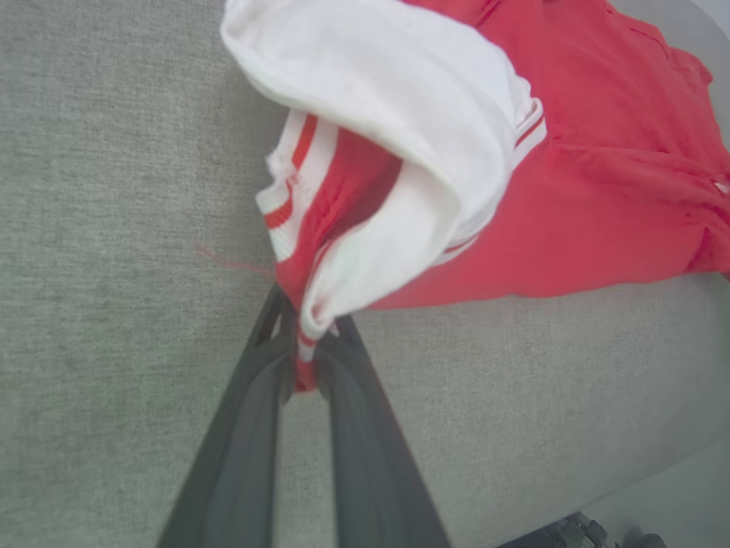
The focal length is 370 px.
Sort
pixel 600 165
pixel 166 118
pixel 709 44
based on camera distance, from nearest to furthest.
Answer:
pixel 166 118, pixel 600 165, pixel 709 44

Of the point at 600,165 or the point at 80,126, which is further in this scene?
the point at 600,165

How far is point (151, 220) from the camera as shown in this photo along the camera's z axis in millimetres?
124

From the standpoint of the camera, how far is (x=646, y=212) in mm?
235

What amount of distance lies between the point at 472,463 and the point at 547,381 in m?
0.063

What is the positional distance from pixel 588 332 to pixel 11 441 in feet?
0.893

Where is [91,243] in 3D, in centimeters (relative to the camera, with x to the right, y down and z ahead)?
(-9.2, -1.0, 11.4)

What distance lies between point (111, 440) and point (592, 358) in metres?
0.247

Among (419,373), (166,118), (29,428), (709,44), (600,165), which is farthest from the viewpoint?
(709,44)

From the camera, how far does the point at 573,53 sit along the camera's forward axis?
0.752 ft

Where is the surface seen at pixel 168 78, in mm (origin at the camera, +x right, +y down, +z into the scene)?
(-76, -76, 133)

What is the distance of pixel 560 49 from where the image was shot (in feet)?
0.736

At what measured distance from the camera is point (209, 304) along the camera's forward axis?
0.131 metres

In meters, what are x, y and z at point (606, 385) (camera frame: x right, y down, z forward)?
(0.144, 0.067, 0.239)

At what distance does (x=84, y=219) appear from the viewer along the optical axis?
11.4 centimetres

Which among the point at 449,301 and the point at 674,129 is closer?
the point at 449,301

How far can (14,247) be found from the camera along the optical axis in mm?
103

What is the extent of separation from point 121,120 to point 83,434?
0.109m

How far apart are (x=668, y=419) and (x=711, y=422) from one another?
0.209 ft

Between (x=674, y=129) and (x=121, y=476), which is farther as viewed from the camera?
(x=674, y=129)

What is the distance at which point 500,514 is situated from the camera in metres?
0.197

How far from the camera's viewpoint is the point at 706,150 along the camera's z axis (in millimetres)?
276

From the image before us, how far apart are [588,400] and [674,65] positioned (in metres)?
0.269
